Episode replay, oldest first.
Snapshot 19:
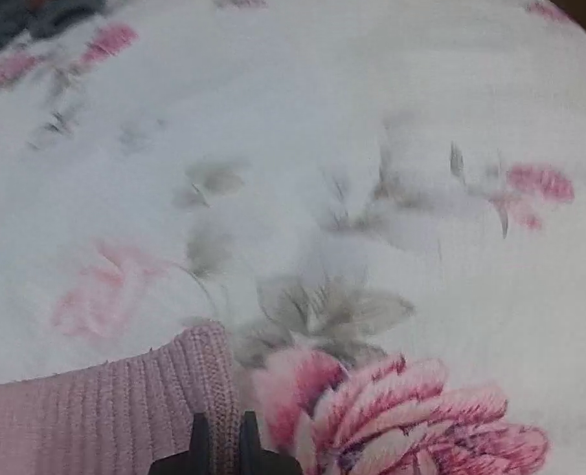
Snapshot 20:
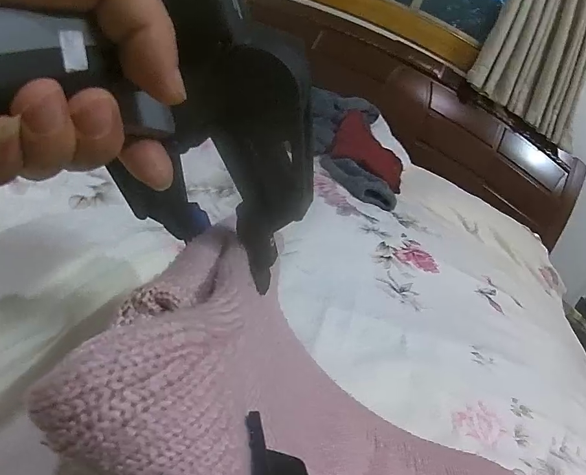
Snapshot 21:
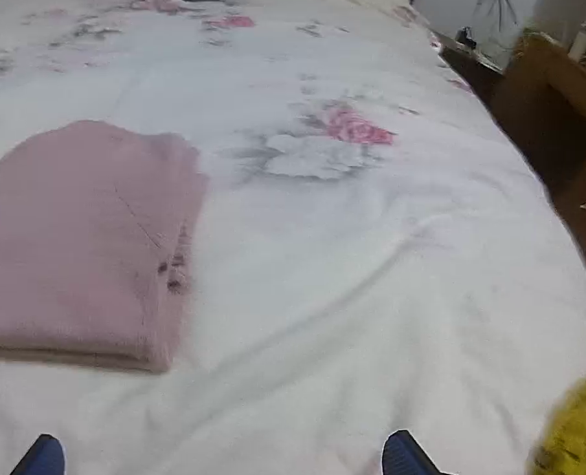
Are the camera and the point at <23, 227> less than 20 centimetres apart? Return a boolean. False
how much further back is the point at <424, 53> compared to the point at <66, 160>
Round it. My estimate is 80 centimetres.
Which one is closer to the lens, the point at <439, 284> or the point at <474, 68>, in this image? The point at <439, 284>, by the look of it.
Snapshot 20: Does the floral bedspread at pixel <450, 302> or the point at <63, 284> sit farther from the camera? The floral bedspread at pixel <450, 302> sits farther back.
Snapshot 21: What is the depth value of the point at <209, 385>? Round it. Roughly 28 centimetres.
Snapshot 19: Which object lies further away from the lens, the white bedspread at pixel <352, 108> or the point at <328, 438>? The white bedspread at pixel <352, 108>.
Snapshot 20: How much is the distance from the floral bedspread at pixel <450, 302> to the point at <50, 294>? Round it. That's roughly 59 centimetres.
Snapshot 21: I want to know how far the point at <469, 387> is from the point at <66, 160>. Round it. It comes to 44 centimetres.
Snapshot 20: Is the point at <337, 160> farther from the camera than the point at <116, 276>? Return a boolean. True
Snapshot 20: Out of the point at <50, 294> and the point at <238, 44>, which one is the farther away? That's the point at <50, 294>.
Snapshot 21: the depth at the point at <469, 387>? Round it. Close to 33 centimetres.
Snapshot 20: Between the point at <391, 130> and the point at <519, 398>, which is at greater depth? My answer is the point at <391, 130>.
